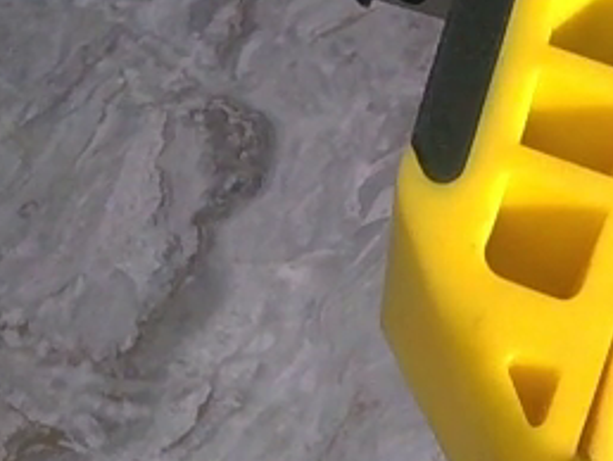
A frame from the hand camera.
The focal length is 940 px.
Along the camera's viewing axis, the spot at pixel (340,436) is 44.0 centimeters out.
A straight line from the spot at pixel (219,352) to the spot at pixel (426,364) would be 40.4 centimeters long.
Comparing the spot at pixel (333,98) with the spot at pixel (478,350), the object at greater depth is the spot at pixel (333,98).
The distance from the camera to the spot at pixel (219,352) is 49.6 centimeters.
In this image, the depth of the spot at pixel (390,103) is roughly 59.4 centimeters.
Seen from the camera, the spot at pixel (426,364) lies at a depth of 9.9 centimeters.
The spot at pixel (585,5) appears at a camera distance of 9.6 centimeters.
The straight-line distance between the spot at pixel (340,436) and the spot at pixel (585,5) is 36.5 centimeters.
